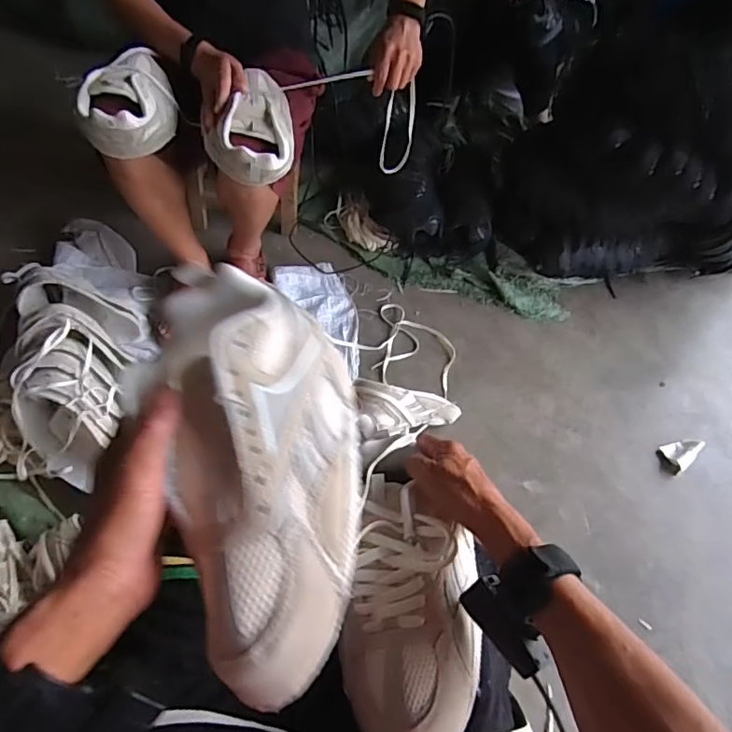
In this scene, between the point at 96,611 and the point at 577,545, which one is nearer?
the point at 96,611

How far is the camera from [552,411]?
4.344 feet

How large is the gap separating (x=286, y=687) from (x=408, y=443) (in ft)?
0.89

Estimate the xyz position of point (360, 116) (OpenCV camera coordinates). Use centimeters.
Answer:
(-1.6, -78.6, 164.2)

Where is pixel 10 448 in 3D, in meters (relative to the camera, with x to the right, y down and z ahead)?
(-0.760, 0.177, 1.116)

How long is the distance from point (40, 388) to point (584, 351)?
1.30m

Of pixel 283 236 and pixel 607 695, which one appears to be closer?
pixel 607 695

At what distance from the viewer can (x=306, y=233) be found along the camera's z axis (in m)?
1.63

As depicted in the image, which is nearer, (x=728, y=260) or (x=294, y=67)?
(x=294, y=67)

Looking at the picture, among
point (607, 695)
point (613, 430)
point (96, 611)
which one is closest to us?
point (96, 611)

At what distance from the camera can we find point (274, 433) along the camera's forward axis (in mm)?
294

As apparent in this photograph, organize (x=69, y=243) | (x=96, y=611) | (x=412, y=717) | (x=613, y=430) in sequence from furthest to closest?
1. (x=69, y=243)
2. (x=613, y=430)
3. (x=412, y=717)
4. (x=96, y=611)

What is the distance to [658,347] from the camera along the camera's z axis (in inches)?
57.94

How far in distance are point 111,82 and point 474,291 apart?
3.375ft

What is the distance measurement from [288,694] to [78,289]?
1254 millimetres

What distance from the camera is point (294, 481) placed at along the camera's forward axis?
29.4 cm

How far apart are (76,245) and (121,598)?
1.47m

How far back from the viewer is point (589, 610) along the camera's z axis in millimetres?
341

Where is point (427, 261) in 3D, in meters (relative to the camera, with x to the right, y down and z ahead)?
(0.185, -0.315, 1.576)

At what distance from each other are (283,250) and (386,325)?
15.83 inches

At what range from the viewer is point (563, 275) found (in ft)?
5.17

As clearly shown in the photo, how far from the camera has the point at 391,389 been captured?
41.84 inches

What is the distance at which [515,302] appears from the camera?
1.50 m
